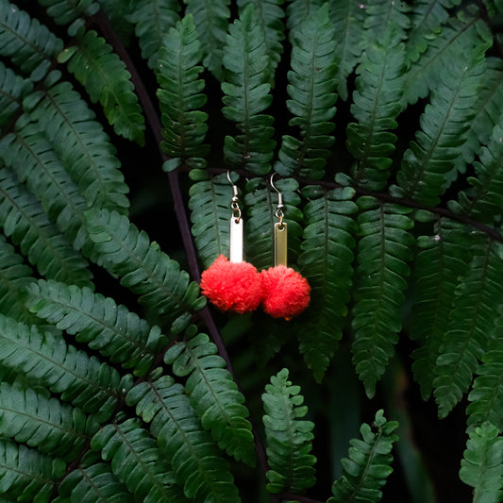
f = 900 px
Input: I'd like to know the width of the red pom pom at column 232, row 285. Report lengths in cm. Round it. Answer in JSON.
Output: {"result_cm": 3}
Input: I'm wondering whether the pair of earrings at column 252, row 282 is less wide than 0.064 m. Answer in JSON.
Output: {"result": true}
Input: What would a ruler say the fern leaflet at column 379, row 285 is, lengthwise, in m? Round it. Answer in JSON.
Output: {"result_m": 0.10}
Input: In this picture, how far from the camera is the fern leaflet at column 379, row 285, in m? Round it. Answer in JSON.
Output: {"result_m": 0.45}
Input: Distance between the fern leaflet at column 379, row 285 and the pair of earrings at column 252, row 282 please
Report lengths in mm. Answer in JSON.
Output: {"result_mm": 65}
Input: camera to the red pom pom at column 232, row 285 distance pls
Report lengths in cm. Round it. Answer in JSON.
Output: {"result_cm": 43}
